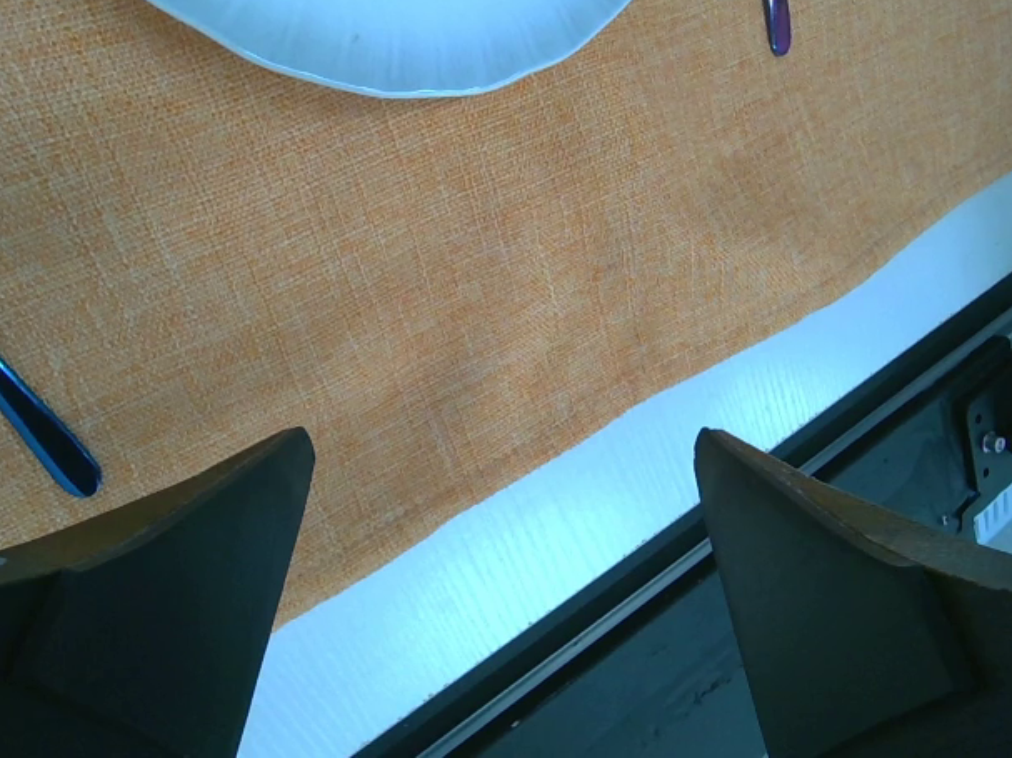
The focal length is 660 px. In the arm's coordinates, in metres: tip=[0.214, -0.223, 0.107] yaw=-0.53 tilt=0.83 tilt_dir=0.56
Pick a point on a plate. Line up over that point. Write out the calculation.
Plate: pixel (367, 25)
Where the gripper would land: (389, 378)
Error right in the picture ≈ -0.012 m
Error up in the picture ≈ 0.103 m
Picture right, in the arm's axes = (cos(yaw), sin(yaw)) = (cos(-0.53), sin(-0.53)) = (0.863, -0.506)
Picture up, in the arm's axes = (-sin(yaw), cos(yaw)) = (0.506, 0.863)
Move = error right × picture right + error up × picture up = -0.012 × (0.863, -0.506) + 0.103 × (0.506, 0.863) = (0.042, 0.095) m
Goal = tip + move = (0.214, -0.223) + (0.042, 0.095) = (0.256, -0.128) m
Length of the move = √(0.042² + 0.095²) = 0.104 m
Lined up before moving (within 0.02 m)? 0.104 ≥ 0.02, so no
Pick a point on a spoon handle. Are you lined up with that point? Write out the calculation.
Spoon handle: pixel (64, 457)
Where the gripper would land: (389, 378)
Error right in the picture ≈ -0.098 m
Error up in the picture ≈ -0.016 m
Picture right, in the arm's axes = (cos(yaw), sin(yaw)) = (cos(-0.53), sin(-0.53)) = (0.863, -0.506)
Picture up, in the arm's axes = (-sin(yaw), cos(yaw)) = (0.506, 0.863)
Move = error right × picture right + error up × picture up = -0.098 × (0.863, -0.506) + (-0.016) × (0.506, 0.863) = (-0.093, 0.036) m
Goal = tip + move = (0.214, -0.223) + (-0.093, 0.036) = (0.121, -0.187) m
Length of the move = √((-0.093)² + 0.036²) = 0.100 m
Lined up (within 0.02 m)? 0.100 ≥ 0.02, so no
